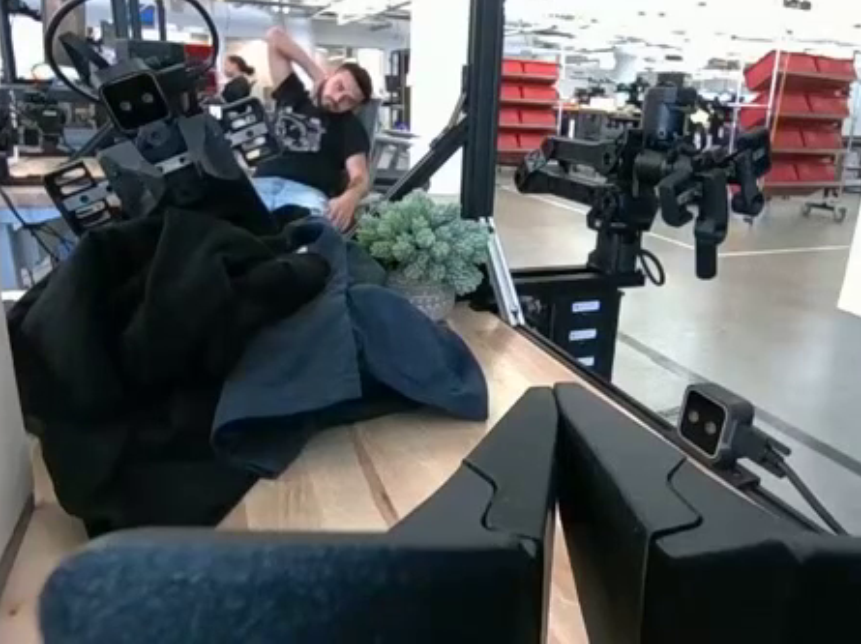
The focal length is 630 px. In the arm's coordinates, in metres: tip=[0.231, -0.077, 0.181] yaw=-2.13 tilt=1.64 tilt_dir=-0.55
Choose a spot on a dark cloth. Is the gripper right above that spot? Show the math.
Dark cloth: at (358, 360)
Going straight down, the gripper lands: below the picture
Gap right in the picture ≈ -0.114 m
Gap up in the picture ≈ 0.357 m
Picture right, in the arm's axes = (cos(yaw), sin(yaw)) = (cos(-2.13), sin(-2.13)) = (-0.531, -0.848)
Picture up, in the arm's axes = (-sin(yaw), cos(yaw)) = (0.848, -0.531)
Move = gap right · picture right + gap up · picture up = -0.114 · (-0.531, -0.848) + 0.357 · (0.848, -0.531) = (0.363, -0.093) m
Goal = tip + move = (0.231, -0.077) + (0.363, -0.093) = (0.594, -0.170) m
Distance to move = √(0.363² + (-0.093)²) = 0.375 m
Lined up (within 0.02 m)? 0.375 ≥ 0.02, so no
